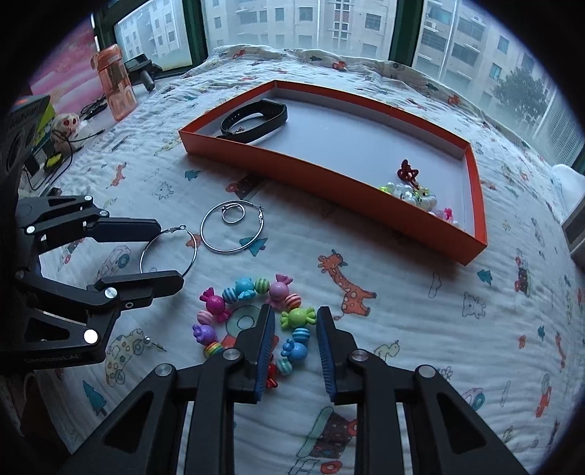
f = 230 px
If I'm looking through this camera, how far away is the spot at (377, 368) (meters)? 0.069 m.
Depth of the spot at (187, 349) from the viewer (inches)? 4.6 in.
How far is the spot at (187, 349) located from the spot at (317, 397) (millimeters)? 81 mm.
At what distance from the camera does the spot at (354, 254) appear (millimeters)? 151 mm.
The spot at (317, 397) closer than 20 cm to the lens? Yep.
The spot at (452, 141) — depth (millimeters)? 211 mm.
